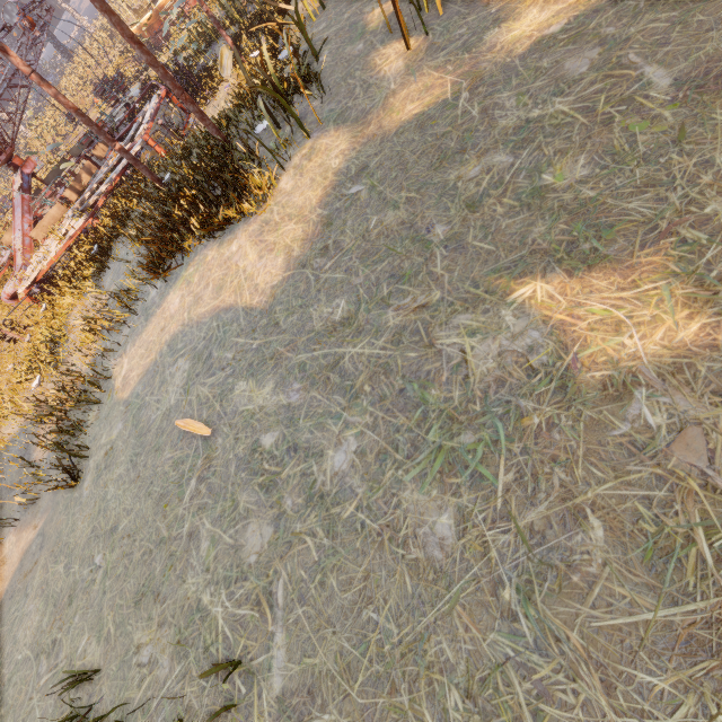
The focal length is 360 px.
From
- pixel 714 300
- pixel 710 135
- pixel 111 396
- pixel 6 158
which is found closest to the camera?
pixel 714 300

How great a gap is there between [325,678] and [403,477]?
4.04 feet

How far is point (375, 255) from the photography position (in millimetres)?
3566

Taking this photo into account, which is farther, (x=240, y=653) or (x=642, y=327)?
(x=240, y=653)

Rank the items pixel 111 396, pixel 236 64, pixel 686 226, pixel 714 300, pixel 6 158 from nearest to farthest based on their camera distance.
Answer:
1. pixel 714 300
2. pixel 686 226
3. pixel 111 396
4. pixel 236 64
5. pixel 6 158

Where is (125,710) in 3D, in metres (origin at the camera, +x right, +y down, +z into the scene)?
(-1.82, 2.71, 2.80)

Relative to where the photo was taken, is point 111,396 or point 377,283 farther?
point 111,396

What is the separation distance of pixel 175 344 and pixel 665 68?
575 centimetres

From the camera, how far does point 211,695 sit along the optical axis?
2461 millimetres

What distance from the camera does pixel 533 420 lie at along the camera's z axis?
2143 millimetres

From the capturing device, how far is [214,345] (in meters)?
4.43

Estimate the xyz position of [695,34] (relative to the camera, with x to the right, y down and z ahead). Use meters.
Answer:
(2.56, -2.50, 2.77)

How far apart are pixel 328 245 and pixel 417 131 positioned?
5.48 feet

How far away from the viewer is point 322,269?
12.9 ft

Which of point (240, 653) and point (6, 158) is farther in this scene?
point (6, 158)

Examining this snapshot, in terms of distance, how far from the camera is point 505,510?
2.01 metres

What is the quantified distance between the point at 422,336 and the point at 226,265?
3451 mm

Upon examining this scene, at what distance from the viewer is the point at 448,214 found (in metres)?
3.28

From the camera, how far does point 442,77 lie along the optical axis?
14.3ft

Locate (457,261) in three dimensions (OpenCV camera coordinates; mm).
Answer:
(797, -825, 2982)

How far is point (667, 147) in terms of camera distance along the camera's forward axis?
247 centimetres

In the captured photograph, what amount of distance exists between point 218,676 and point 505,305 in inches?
129

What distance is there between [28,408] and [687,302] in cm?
1062
